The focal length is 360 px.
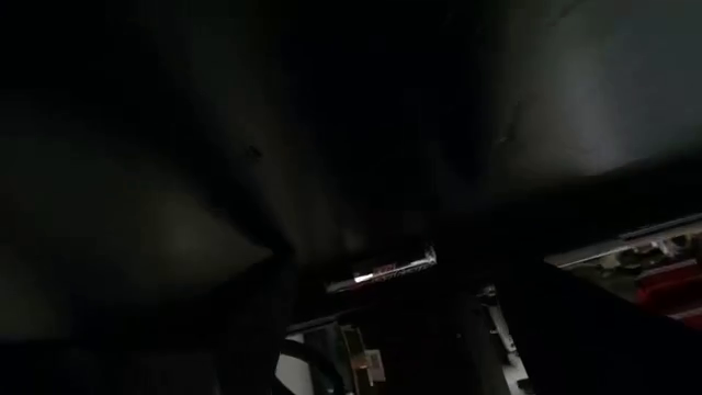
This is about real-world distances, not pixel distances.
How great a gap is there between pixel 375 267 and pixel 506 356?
0.063 metres

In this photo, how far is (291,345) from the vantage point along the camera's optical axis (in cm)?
15.5

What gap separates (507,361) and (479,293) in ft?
0.092

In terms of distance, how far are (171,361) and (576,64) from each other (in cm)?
7.5

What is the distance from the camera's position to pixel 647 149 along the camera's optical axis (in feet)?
0.338

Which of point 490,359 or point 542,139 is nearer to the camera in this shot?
point 542,139

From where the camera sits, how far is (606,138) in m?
0.088

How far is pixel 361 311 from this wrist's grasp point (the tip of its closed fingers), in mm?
43

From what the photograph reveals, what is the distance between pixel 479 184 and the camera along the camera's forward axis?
0.313 feet

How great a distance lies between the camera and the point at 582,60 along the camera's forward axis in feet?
0.186

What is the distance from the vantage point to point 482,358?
0.125 meters

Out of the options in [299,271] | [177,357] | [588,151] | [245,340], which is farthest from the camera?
[299,271]

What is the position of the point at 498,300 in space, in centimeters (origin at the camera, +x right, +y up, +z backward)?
(4.0, -2.8, -10.0)

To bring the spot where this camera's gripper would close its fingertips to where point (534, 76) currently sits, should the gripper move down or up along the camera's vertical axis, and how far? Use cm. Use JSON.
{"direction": "up", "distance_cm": 3.8}

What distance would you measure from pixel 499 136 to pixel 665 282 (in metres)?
3.527

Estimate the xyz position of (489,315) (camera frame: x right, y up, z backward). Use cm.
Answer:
(5.5, -4.7, -14.3)

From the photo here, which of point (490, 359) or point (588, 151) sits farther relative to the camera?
point (490, 359)

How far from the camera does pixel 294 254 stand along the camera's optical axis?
107 mm

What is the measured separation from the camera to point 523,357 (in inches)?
3.42

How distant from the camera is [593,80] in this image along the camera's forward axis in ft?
0.203

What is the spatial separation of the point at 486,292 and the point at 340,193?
9.3cm

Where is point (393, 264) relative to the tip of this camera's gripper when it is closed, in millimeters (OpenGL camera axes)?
(4, -6, -27)

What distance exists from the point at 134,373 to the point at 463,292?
0.378ft

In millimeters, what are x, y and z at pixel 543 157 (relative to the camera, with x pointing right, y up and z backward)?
(48, 10, -89)

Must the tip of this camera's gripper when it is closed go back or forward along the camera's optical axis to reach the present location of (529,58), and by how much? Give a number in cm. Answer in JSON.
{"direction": "back", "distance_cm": 5.7}

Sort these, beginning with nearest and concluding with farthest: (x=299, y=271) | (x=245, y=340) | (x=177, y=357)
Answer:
(x=177, y=357) < (x=245, y=340) < (x=299, y=271)

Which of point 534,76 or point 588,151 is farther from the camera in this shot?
point 588,151
